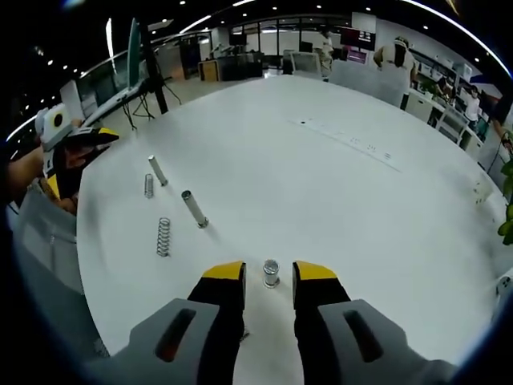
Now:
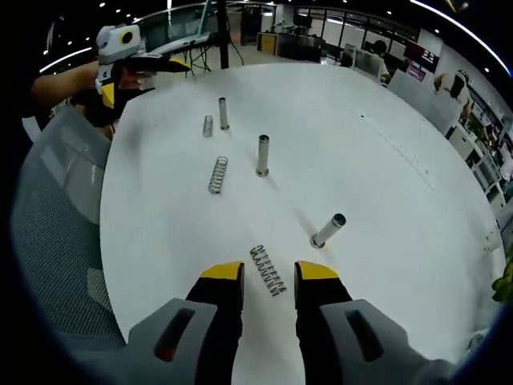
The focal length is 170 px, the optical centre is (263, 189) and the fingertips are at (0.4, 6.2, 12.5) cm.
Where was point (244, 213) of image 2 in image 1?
[193, 270]
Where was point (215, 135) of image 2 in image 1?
[156, 194]
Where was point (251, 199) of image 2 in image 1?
[197, 254]
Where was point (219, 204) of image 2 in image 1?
[170, 265]
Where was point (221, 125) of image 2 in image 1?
[160, 182]
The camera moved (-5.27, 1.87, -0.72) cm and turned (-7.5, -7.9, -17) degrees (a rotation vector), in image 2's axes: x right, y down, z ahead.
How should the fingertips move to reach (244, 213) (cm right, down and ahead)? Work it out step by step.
Match in image 1: (193, 270)
Lens distortion: too large to triangulate
Estimated depth ≈ 18.9 cm
Right of the camera ≈ -2.2 cm
Down from the camera ≈ 2.8 cm
From the fingertips = (right, down, depth) - fingertips = (-2.2, 2.8, 18.9) - (0.4, 6.2, 12.5) = (-2.6, -3.4, 6.4) cm
Would closing now pinch that exact spot? no
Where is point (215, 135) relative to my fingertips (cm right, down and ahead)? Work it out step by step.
Match in image 1: (156, 194)
Lens distortion: too large to triangulate
Estimated depth ≈ 26.9 cm
Right of the camera ≈ -8.1 cm
Down from the camera ≈ -9.0 cm
From the fingertips = (right, down, depth) - fingertips = (-8.1, -9.0, 26.9) - (0.4, 6.2, 12.5) = (-8.5, -15.2, 14.4) cm
Would closing now pinch that exact spot? no
